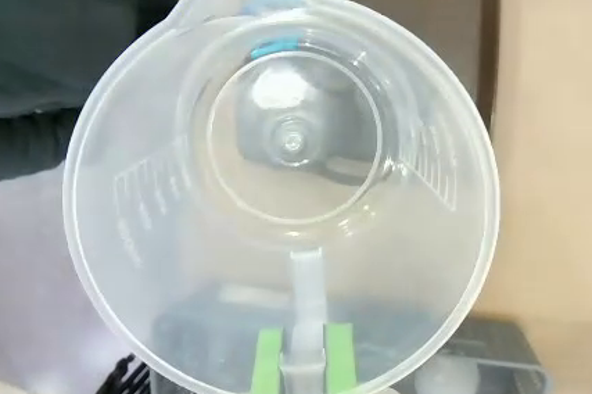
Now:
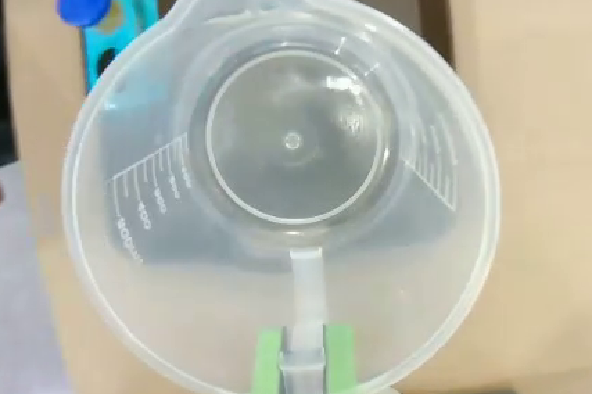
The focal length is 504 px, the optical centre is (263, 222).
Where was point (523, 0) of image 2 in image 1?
[560, 21]
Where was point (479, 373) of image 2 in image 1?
[490, 302]
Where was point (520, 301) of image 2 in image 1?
[529, 249]
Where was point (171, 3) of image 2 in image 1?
out of view
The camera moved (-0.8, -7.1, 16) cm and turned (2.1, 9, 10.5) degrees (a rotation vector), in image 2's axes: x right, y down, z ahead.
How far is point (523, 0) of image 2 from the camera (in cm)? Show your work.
Same point in image 1: (560, 21)
Lens distortion: too large to triangulate
Estimated depth ≈ 35.6 cm
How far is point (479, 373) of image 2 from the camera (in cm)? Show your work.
Same point in image 1: (490, 302)
Lens distortion: too large to triangulate
Estimated depth ≈ 44.3 cm
